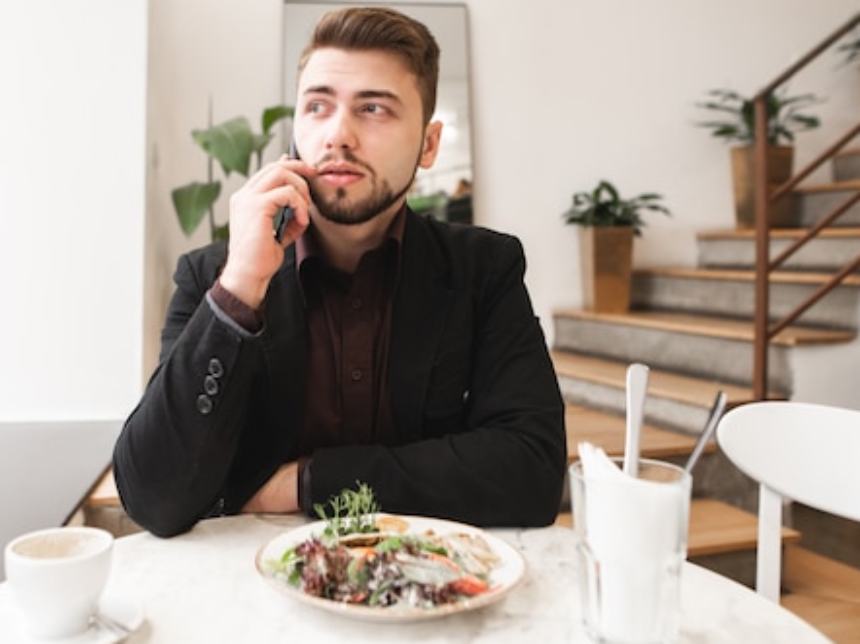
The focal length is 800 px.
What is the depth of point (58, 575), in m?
0.683
